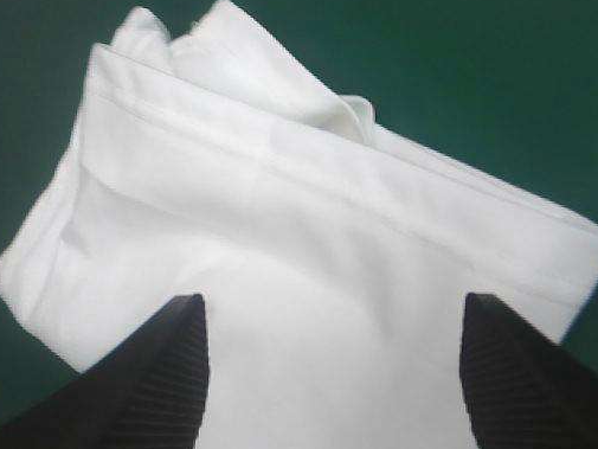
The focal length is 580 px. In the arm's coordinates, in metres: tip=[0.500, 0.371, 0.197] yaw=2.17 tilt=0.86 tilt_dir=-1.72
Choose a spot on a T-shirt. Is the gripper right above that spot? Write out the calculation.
T-shirt: pixel (301, 222)
Spot straight below the gripper: (518, 322)
Gap right in the image ≈ -0.091 m
Gap up in the image ≈ 0.038 m
Image right, in the arm's axes = (cos(yaw), sin(yaw)) = (cos(2.17), sin(2.17)) = (-0.564, 0.826)
Image up, in the arm's axes = (-sin(yaw), cos(yaw)) = (-0.826, -0.564)
Move = gap right * image right + gap up * image up = -0.091 * (-0.564, 0.826) + 0.038 * (-0.826, -0.564) = (0.020, -0.097) m
New position = tip + move = (0.500, 0.371) + (0.020, -0.097) = (0.520, 0.274) m
Distance to move = sqrt(0.020^2 + (-0.097)^2) = 0.099 m
Lined up (within 0.02 m)? 0.099 >= 0.02, so no
